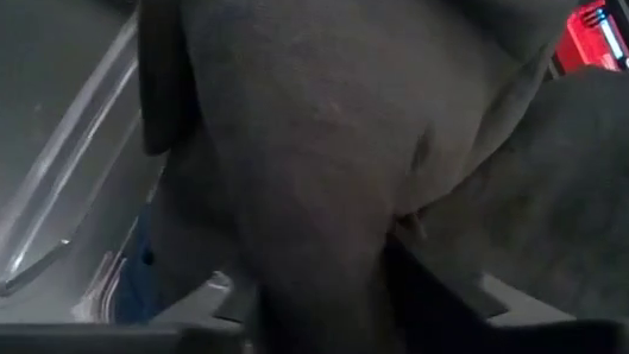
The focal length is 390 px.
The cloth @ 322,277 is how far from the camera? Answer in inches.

3.2 inches or so.

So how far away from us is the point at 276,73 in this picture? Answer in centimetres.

About 8.0 centimetres from the camera.

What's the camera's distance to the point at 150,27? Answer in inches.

About 3.5 inches from the camera.

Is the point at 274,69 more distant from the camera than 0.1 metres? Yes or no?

No

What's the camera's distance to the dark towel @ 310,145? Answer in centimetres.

Somewhere near 8.2 centimetres.

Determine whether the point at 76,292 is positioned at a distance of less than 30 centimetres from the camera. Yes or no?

Yes

